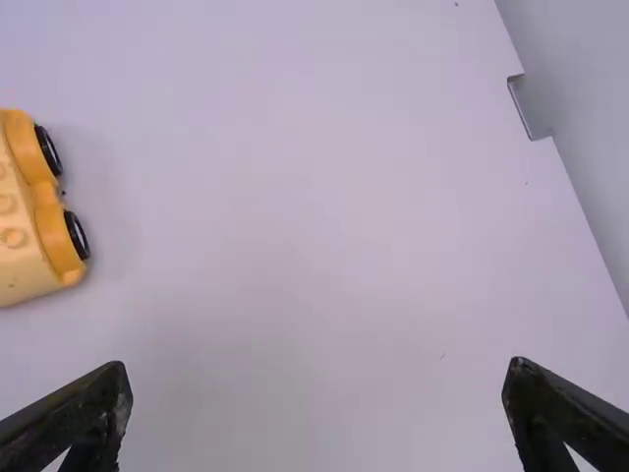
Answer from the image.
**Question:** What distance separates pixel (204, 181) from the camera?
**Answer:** 0.240 m

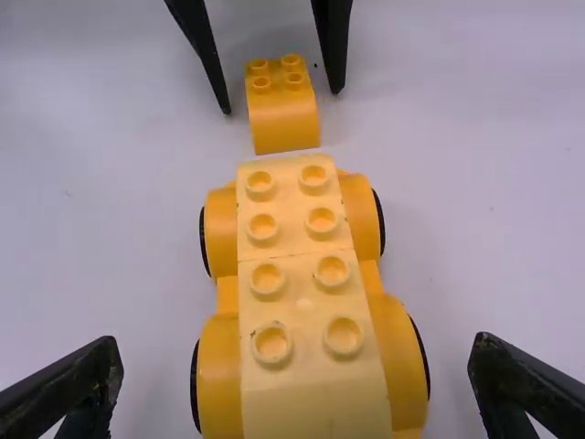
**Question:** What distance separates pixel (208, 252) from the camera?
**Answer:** 0.113 m

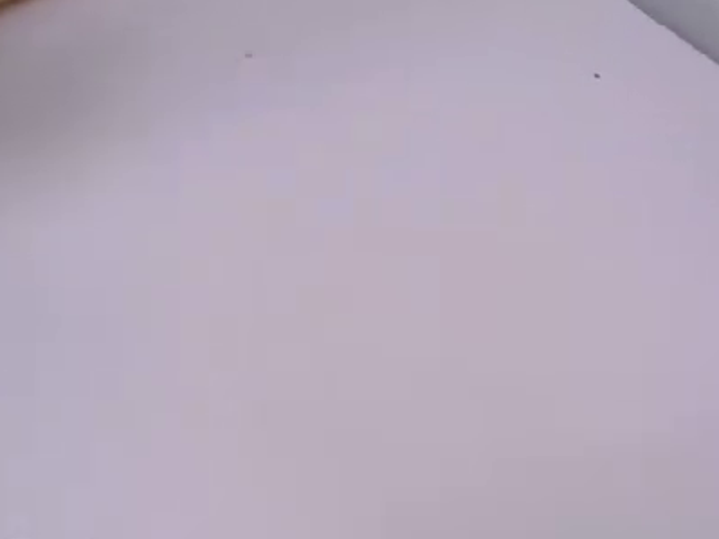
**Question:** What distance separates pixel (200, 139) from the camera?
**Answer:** 0.341 m

